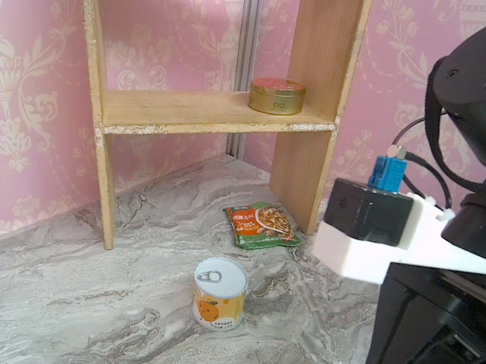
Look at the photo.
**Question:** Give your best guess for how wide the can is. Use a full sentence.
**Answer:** The can is roughly 6.9 cm across.

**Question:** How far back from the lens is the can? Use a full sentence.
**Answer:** The distance from the camera to the can is 44.6 cm.

